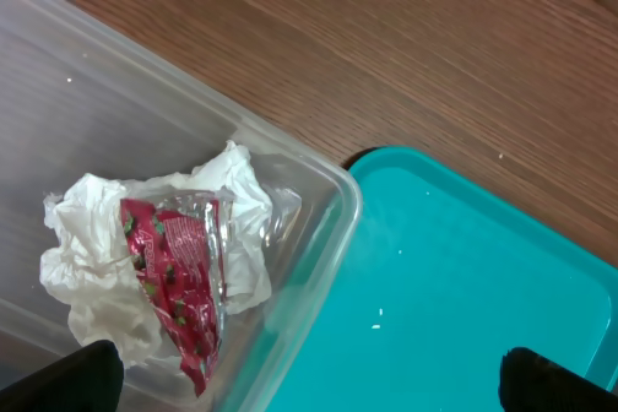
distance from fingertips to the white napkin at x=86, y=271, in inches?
8.1 inches from the fingertips.
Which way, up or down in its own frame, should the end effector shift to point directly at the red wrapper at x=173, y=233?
You'd move down.
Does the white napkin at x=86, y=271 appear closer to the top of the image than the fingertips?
Yes.
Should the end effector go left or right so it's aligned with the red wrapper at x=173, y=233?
Should be left.
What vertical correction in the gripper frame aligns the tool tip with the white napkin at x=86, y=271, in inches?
Move 2.5 inches down.
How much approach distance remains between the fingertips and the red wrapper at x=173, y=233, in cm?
13.8 centimeters or so.
